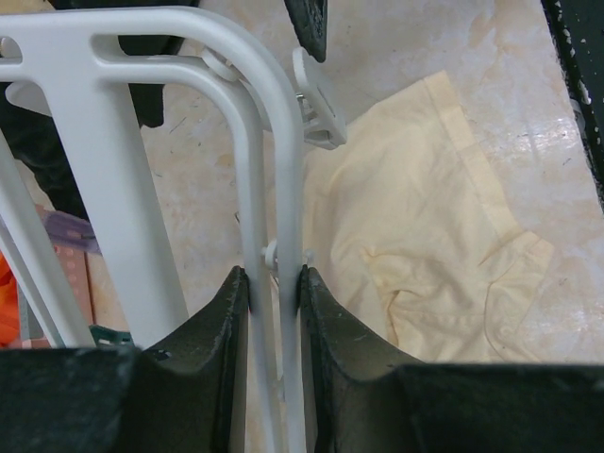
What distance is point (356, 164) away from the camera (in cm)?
33.7

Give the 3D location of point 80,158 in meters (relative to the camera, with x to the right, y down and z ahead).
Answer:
(-0.073, -0.023, 0.130)

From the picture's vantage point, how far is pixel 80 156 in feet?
0.423

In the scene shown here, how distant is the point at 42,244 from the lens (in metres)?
0.168

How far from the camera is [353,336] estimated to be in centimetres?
8.7

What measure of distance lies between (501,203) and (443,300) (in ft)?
0.261

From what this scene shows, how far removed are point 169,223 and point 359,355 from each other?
35.7 cm

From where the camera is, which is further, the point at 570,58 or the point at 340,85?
the point at 340,85

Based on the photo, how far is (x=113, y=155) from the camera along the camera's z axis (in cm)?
12.7

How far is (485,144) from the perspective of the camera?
11.97 inches

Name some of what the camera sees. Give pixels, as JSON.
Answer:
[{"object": "hanger", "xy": [125, 190]}]

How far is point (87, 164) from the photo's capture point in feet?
0.428

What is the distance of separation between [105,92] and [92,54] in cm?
1.1

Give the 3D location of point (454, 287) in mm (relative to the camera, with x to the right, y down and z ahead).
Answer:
(105, 42, 288)

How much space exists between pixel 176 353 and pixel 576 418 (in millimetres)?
63

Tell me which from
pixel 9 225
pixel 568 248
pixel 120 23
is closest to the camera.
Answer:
pixel 120 23

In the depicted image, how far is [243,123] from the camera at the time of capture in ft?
0.361

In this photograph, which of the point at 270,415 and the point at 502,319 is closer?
the point at 270,415
